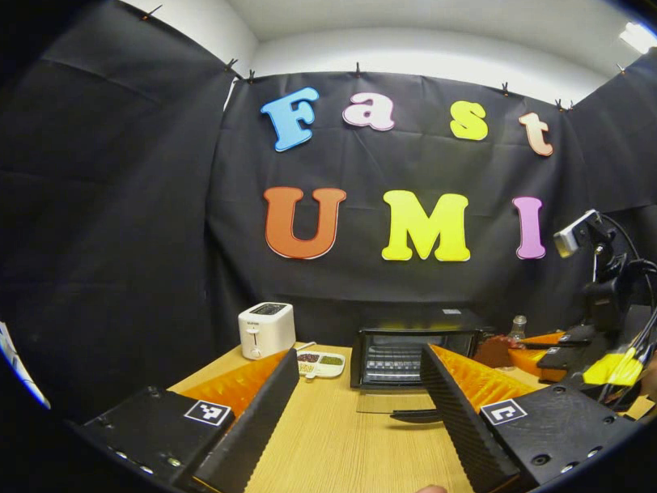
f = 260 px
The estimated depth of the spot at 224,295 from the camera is 37.1 in.
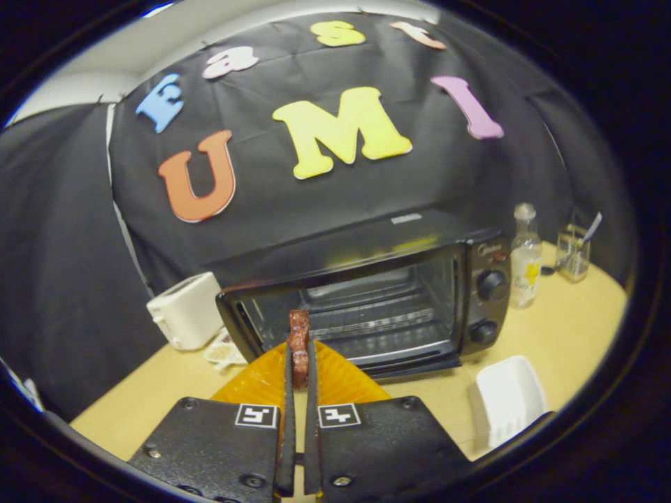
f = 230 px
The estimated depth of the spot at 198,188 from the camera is 23.6 in.
